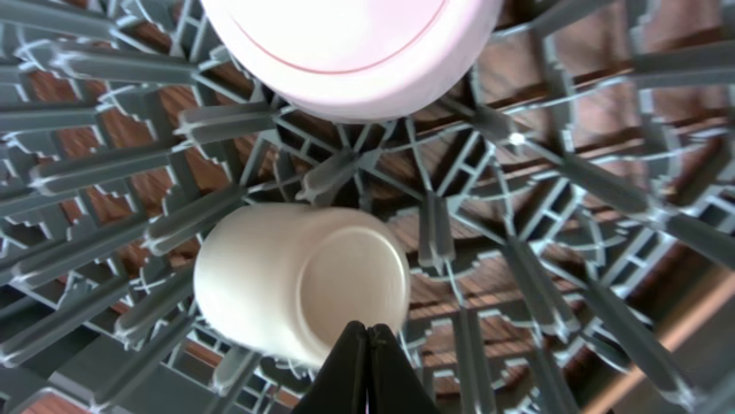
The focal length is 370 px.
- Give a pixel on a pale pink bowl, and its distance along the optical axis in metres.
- (349, 46), 0.12 m
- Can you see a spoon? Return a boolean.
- False
